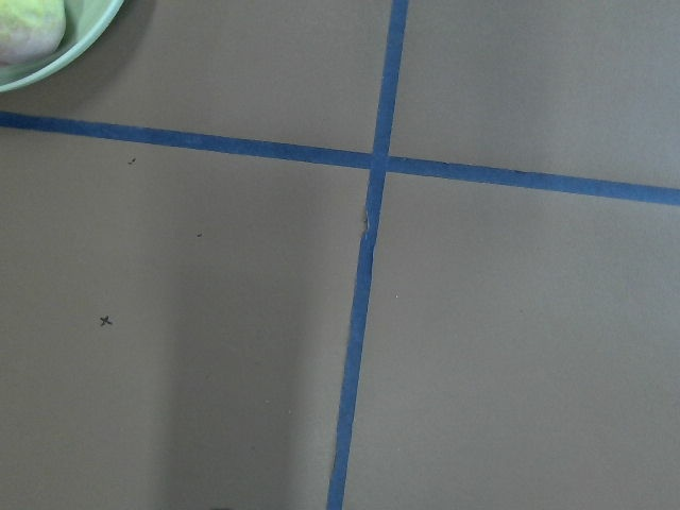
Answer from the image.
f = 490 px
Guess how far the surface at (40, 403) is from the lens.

approximately 33.1 centimeters

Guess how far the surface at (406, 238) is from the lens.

approximately 31.5 centimeters

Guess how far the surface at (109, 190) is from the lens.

approximately 32.3 centimeters

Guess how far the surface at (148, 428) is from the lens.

approximately 32.8 centimeters

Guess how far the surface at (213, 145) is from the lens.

approximately 31.8 centimeters

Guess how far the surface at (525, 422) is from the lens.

approximately 31.6 centimeters

